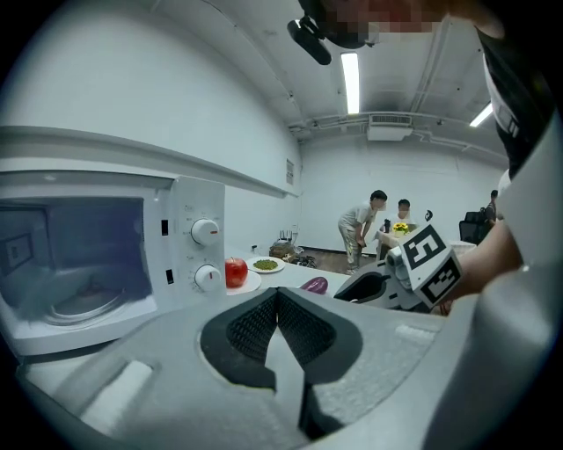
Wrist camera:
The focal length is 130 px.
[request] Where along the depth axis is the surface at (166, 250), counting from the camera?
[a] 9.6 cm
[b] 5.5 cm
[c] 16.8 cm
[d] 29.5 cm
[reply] [c] 16.8 cm
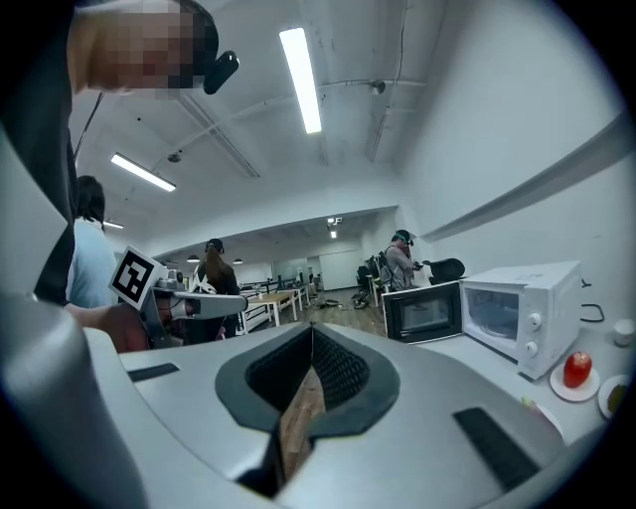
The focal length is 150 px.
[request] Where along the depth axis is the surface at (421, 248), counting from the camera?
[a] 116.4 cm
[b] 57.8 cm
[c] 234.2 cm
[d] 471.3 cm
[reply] [c] 234.2 cm
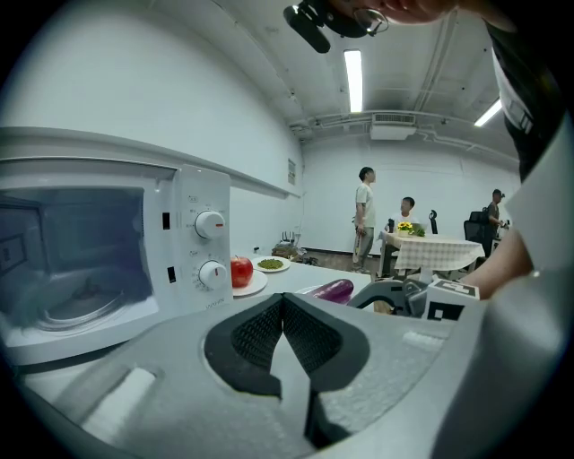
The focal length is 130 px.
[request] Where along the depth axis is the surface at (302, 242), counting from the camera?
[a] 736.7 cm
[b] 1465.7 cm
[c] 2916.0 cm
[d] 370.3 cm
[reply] [d] 370.3 cm
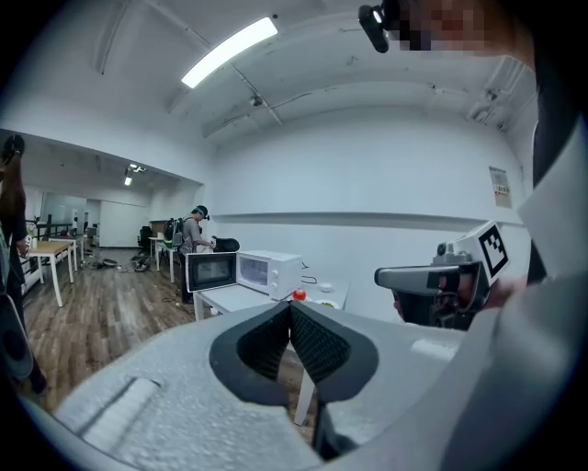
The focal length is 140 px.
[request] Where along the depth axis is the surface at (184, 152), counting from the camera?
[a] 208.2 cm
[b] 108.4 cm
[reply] [a] 208.2 cm
